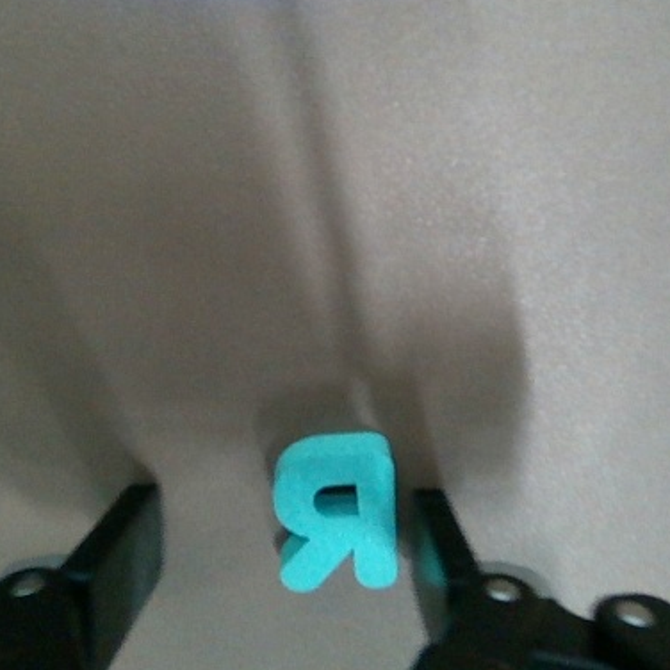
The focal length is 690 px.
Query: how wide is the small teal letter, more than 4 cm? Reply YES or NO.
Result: NO
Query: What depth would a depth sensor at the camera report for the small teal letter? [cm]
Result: 13.7
